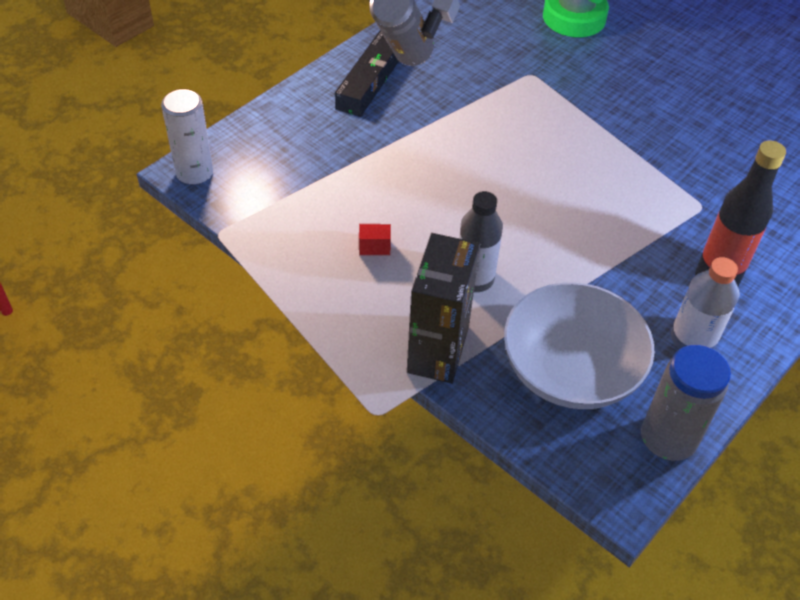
lens-to-bottle near (744, 213) distance - 3.9 feet.
lens-to-can near (402, 29) distance - 3.8 feet.
lens-to-box near (441, 307) distance - 3.6 feet.
